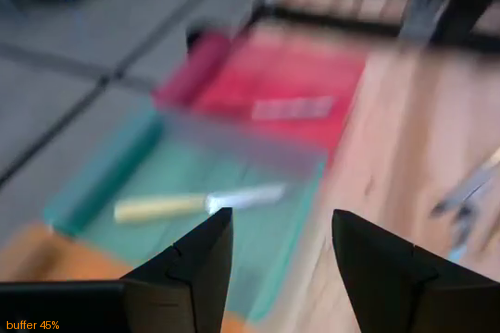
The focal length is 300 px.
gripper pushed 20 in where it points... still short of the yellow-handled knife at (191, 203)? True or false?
false
